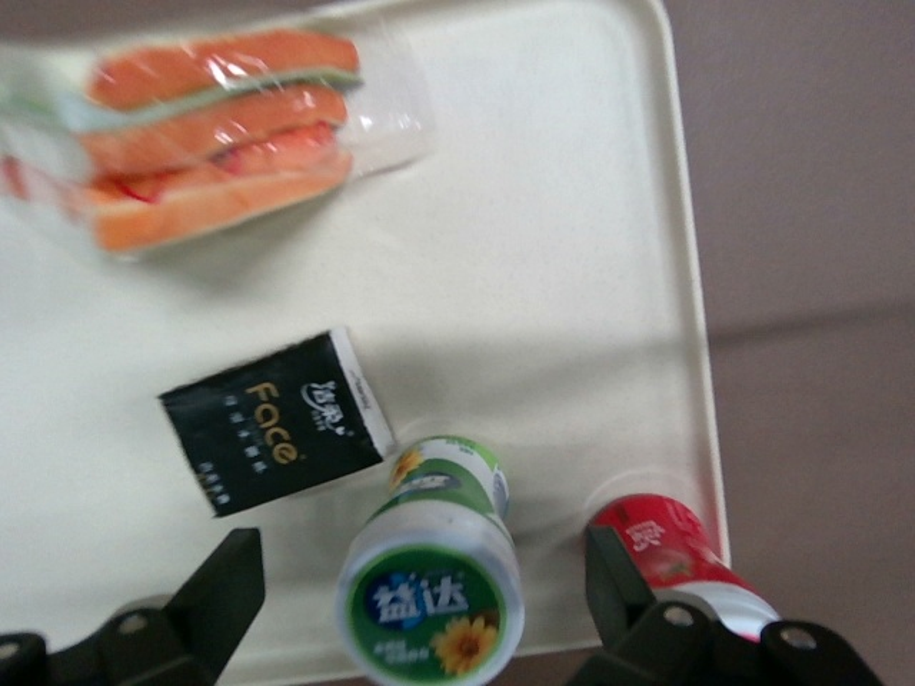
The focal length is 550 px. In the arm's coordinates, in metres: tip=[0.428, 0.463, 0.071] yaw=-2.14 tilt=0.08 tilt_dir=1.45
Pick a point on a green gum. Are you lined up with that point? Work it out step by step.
Green gum: pixel (432, 563)
Spot straight below the gripper: (429, 532)
Offset right in the picture: about 0.002 m
Offset up in the picture: about -0.005 m
Picture right, in the arm's axes = (cos(yaw), sin(yaw)) = (cos(-2.14), sin(-2.14)) = (-0.539, -0.842)
Picture up, in the arm's axes = (-sin(yaw), cos(yaw)) = (0.842, -0.539)
Move = offset right * picture right + offset up * picture up = 0.002 * (-0.539, -0.842) + (-0.005) * (0.842, -0.539) = (-0.005, 0.001) m
Target = tip + move = (0.428, 0.463) + (-0.005, 0.001) = (0.423, 0.464) m
Distance to move = sqrt((-0.005)^2 + 0.001^2) = 0.005 m
Lined up (within 0.02 m)? 0.005 < 0.02, so yes
